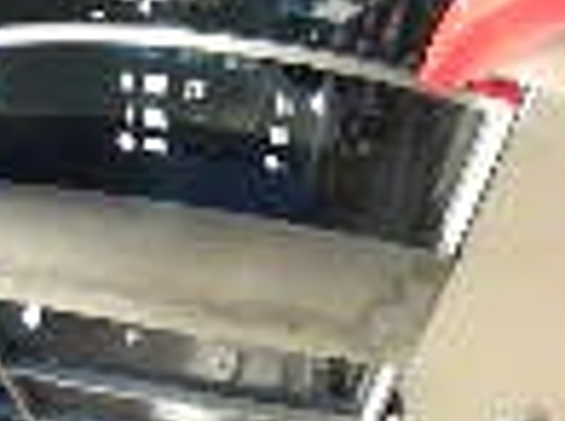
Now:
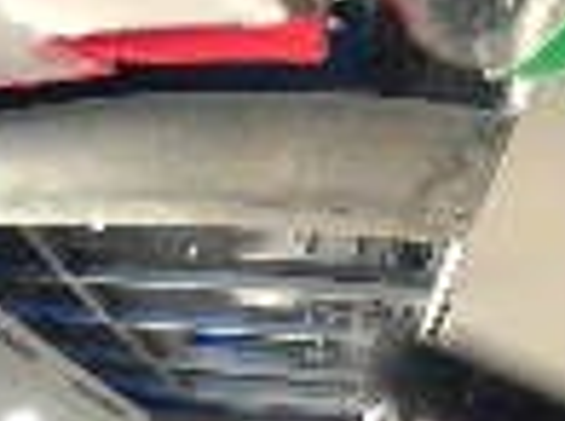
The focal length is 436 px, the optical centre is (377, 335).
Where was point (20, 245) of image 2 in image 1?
out of view
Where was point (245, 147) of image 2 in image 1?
[210, 258]
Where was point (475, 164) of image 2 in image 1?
[416, 296]
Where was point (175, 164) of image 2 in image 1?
[143, 264]
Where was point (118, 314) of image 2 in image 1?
[39, 413]
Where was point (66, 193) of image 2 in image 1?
[19, 269]
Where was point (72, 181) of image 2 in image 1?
[26, 258]
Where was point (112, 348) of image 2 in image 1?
out of view
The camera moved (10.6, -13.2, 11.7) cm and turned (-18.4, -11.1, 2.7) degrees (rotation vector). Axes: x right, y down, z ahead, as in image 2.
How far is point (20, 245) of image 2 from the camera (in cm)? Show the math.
Match in image 1: out of view, so can't triangulate
Depth ~ 317.0 cm
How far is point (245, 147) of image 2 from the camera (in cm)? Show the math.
Match in image 1: (210, 258)
Lens distortion: too large to triangulate
Depth ~ 149.8 cm
